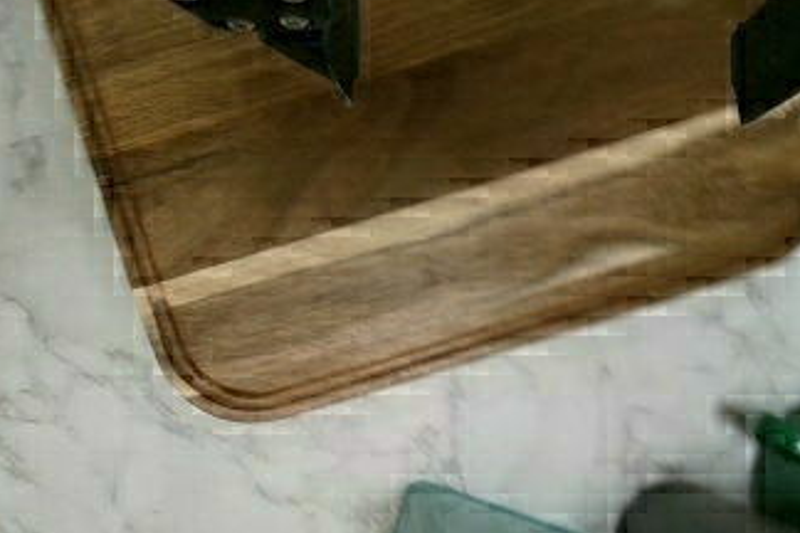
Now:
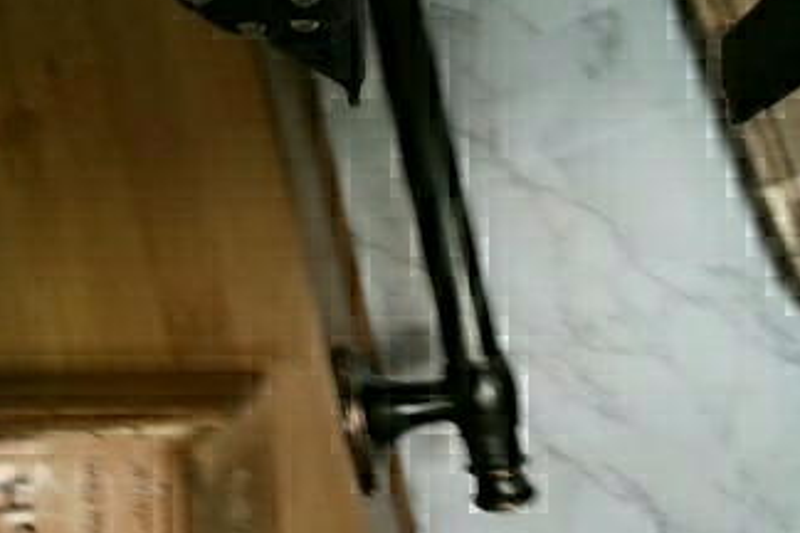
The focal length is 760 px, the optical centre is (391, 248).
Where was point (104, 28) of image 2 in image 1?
out of view
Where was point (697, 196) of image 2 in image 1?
[99, 292]
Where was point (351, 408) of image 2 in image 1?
out of view
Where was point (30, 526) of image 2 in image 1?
out of view
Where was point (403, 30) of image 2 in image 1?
out of view
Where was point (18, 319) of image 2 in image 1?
out of view
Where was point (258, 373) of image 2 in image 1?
out of view
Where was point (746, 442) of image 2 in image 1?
[132, 500]
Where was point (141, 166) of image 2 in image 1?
out of view
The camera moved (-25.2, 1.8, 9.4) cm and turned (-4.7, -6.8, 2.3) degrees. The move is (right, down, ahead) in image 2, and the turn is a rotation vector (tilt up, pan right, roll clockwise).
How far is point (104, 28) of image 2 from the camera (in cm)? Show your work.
Match in image 1: out of view, so can't triangulate
Estimated depth ≈ 23.9 cm
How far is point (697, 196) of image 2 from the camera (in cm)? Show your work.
Match in image 1: (99, 292)
Lens distortion: small
With the camera's turn undone = (99, 292) rotated by (4.7, 6.8, -2.3) degrees = (200, 239)
Parallax in x = 200 − 697 = -497 px
Pixels from centre = 200 − 391 = -191 px
Depth = (focal length × move right − pixels from centre × move ahead) / parallax = (760 × (-25.2) − (-191) × 9.4) / (-497) = (-19152 − (-1795.4)) / (-497) = -17356.6 / (-497) = 34.9 cm
